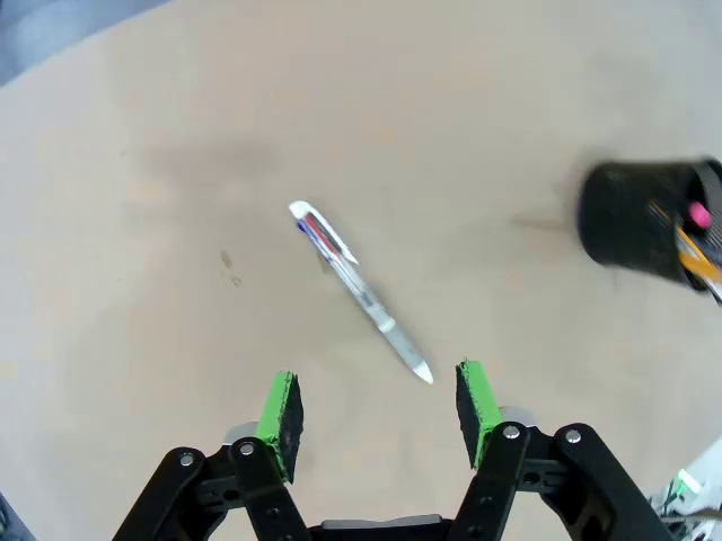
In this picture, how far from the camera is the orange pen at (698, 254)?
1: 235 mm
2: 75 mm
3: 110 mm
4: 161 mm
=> 4
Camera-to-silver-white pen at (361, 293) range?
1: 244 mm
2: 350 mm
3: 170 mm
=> 1
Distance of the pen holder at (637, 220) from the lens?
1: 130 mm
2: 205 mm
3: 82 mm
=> 2
